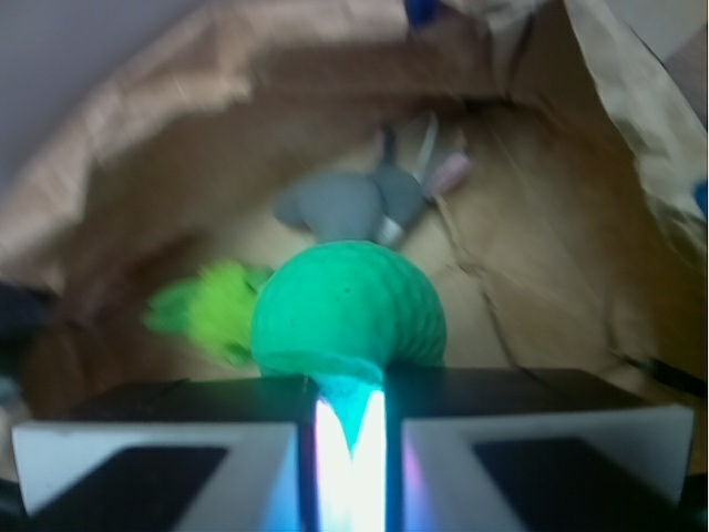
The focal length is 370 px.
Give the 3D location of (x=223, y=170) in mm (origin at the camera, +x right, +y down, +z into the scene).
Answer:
(-56, -50, 180)

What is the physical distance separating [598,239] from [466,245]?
67mm

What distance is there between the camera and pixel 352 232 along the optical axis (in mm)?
148

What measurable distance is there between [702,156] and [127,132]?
159 mm

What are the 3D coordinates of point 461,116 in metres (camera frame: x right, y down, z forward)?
(0.065, -0.080, 0.187)

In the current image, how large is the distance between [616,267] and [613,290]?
0.012 meters

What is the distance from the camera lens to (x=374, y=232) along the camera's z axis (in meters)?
0.156

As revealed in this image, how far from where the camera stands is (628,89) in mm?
82

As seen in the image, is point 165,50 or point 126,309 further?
point 126,309

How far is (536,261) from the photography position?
0.600 ft

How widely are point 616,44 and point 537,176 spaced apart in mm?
110

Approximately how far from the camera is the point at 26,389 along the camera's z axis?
9.9 cm

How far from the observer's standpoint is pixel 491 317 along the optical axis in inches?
7.19

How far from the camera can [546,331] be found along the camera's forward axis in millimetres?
179

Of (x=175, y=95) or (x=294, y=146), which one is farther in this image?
(x=294, y=146)

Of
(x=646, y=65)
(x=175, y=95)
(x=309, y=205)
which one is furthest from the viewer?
(x=309, y=205)

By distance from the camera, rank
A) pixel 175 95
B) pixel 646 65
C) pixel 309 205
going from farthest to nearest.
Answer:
pixel 309 205
pixel 175 95
pixel 646 65

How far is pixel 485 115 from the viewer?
186 mm

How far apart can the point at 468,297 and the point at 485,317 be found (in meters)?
0.013

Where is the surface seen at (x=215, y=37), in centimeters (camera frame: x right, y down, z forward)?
(-4.1, -7.8, 11.8)

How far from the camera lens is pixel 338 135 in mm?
188

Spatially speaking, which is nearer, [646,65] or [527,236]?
[646,65]

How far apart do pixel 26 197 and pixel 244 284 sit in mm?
84
